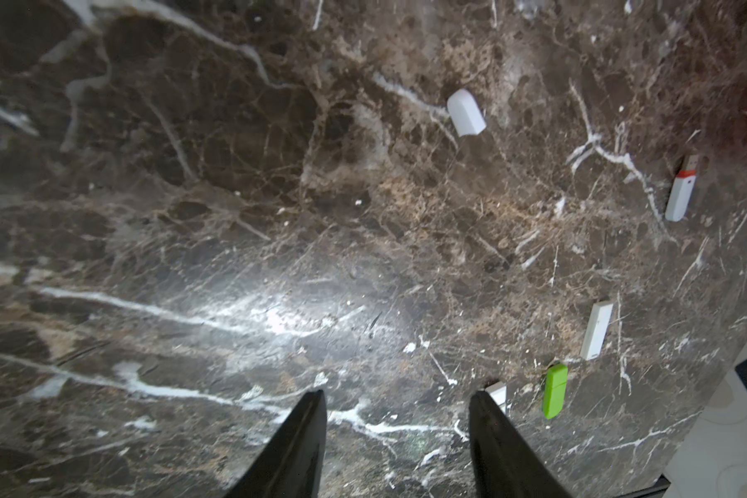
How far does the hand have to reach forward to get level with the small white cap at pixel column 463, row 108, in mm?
97 mm
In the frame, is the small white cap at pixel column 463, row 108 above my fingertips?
yes
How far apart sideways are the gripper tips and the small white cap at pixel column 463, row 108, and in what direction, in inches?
1.4 in to the right
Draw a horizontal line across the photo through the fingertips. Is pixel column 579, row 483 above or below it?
below
